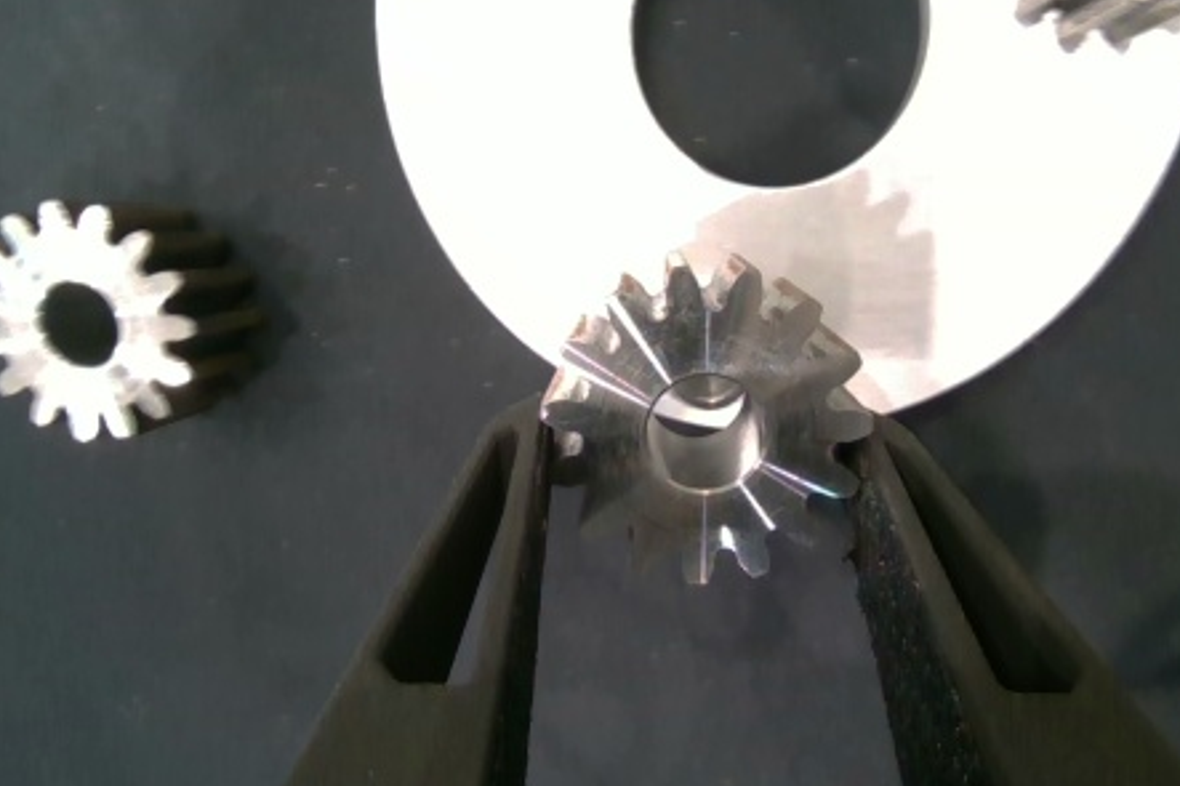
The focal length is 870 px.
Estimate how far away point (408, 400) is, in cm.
17.6
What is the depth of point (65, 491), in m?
0.188
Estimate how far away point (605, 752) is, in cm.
19.5
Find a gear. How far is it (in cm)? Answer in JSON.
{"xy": [696, 406], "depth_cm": 11.3}
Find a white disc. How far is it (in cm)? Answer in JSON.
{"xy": [946, 243], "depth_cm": 15.5}
